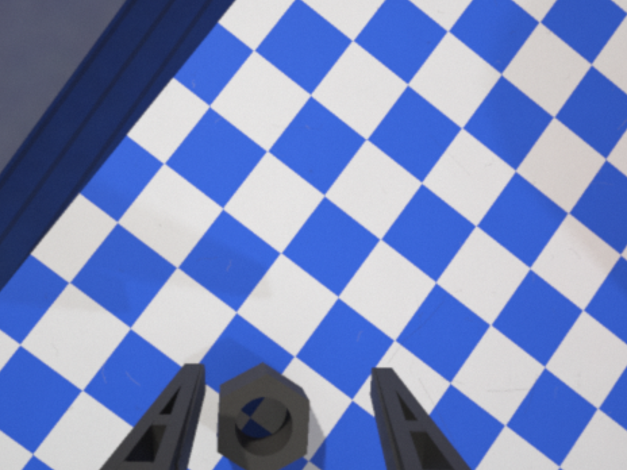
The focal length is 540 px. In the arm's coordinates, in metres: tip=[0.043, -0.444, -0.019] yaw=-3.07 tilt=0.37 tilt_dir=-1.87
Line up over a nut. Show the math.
Nut: pixel (269, 446)
Spot straight below the gripper: (273, 350)
Gap right in the picture ≈ -0.002 m
Gap up in the picture ≈ -0.026 m
Picture right, in the arm's axes = (cos(yaw), sin(yaw)) = (cos(-3.07), sin(-3.07)) = (-0.997, -0.072)
Picture up, in the arm's axes = (-sin(yaw), cos(yaw)) = (0.072, -0.997)
Move = gap right × picture right + gap up × picture up = -0.002 × (-0.997, -0.072) + (-0.026) × (0.072, -0.997) = (0.000, 0.026) m
Goal = tip + move = (0.043, -0.444) + (0.000, 0.026) = (0.043, -0.418) m
Distance to move = √(0.000² + 0.026²) = 0.026 m
Lined up before the move (within 0.02 m)? 0.026 ≥ 0.02, so no
